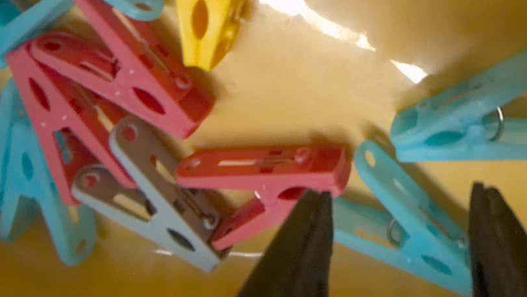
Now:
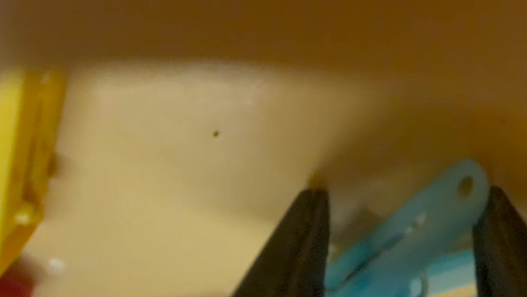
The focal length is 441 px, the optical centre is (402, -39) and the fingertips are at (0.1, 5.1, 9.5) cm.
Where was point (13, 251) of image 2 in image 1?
[218, 57]
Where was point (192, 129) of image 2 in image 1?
out of view
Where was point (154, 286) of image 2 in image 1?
[293, 114]
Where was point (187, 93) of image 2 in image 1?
out of view
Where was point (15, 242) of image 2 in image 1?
[221, 51]
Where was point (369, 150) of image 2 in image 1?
[465, 15]
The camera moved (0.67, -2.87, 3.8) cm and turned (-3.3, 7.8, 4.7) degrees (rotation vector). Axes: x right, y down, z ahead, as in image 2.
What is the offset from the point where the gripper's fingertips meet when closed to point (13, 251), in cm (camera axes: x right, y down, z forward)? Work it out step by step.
Same point in image 1: (218, 57)
Lens distortion: small
With the camera's turn undone = (218, 57) rotated by (3.3, -7.8, -4.7) degrees = (154, 54)
Disparity in y = 54 - 251 = -197 px
Pixels from centre = 54 - (-39) = 93 px
Depth = (focal length * move down - pixels from centre * move ahead) / disparity = (441 * (-2.87) - 93 * 3.8) / (-197) = (-1265.67 - 353.4) / (-197) = -1619.07 / (-197) = 8.2 cm
Right of the camera: about -7.3 cm
Down from the camera: about 5.1 cm
Offset = (right, down, depth) - fingertips = (-7.3, 5.1, 8.2) - (0.1, 5.1, 9.5) = (-7.4, 0.0, -1.3) cm
Would closing now pinch that exact spot? no
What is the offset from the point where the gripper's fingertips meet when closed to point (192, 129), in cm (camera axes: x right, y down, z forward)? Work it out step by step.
Same point in image 1: out of view, so can't triangulate
Depth: about 9.0 cm
Right of the camera: about -4.3 cm
Down from the camera: about 3.2 cm
Offset = (right, down, depth) - fingertips = (-4.3, 3.2, 9.0) - (0.1, 5.1, 9.5) = (-4.4, -1.9, -0.5) cm
Would closing now pinch that exact spot? no
